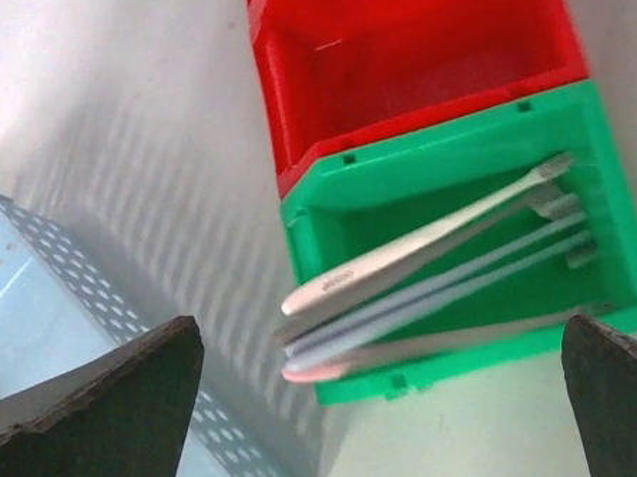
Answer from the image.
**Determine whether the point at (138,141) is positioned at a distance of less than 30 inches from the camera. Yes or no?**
yes

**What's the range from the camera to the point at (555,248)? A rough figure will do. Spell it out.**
thirteen inches

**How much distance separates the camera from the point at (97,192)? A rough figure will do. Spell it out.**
eighteen inches

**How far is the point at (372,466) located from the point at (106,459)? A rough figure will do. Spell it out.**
eleven inches

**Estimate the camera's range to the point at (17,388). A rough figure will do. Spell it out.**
seventeen inches

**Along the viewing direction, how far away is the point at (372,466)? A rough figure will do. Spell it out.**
fourteen inches

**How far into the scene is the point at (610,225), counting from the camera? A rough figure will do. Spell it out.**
eleven inches

